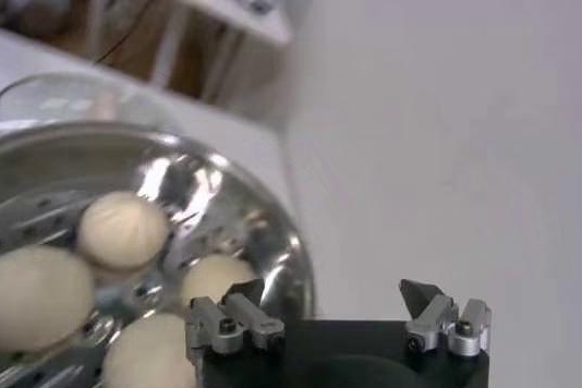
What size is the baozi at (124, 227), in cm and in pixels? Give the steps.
True span ~ 7.2 cm
Endpoints: (106, 266), (139, 196)
Apparent span = sqrt((139 - 106)**2 + (266 - 196)**2) = 77 px
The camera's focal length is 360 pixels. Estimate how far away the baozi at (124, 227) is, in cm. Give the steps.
Depth = focal length * true span / apparent span = 360 * 7.2 / 77 = 33.7 cm
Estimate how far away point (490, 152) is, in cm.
42.4
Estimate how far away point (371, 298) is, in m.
0.54
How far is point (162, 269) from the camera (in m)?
0.37
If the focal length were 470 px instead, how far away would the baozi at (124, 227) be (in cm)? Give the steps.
Depth = focal length * true span / apparent span = 470 * 7.2 / 77 = 43.9 cm
